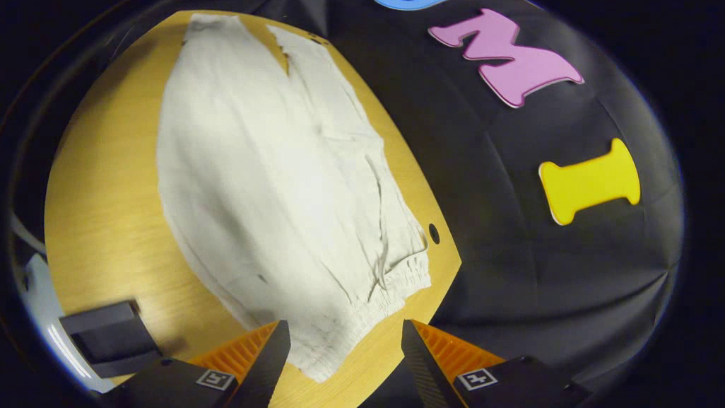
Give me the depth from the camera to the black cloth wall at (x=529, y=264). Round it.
0.47 m.
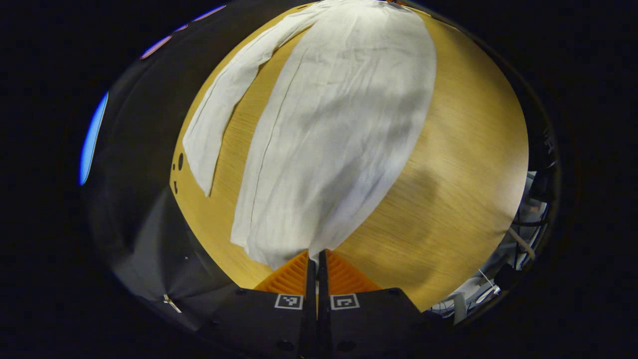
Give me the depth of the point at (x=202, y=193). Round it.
0.27 m.
